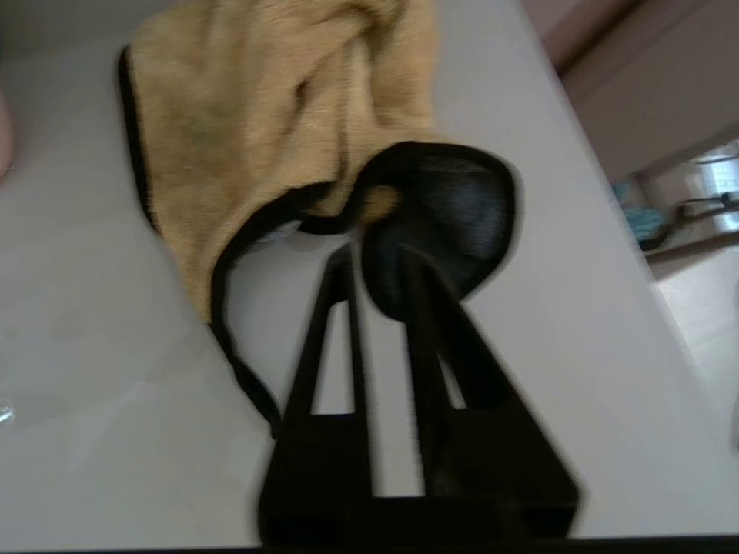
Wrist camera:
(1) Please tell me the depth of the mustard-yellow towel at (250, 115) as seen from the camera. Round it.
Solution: 19 centimeters.
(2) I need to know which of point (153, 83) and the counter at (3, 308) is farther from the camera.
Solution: Point (153, 83).
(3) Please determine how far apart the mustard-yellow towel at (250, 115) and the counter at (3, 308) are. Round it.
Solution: 12 centimeters.
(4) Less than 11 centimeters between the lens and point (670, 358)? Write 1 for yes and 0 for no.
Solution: 0
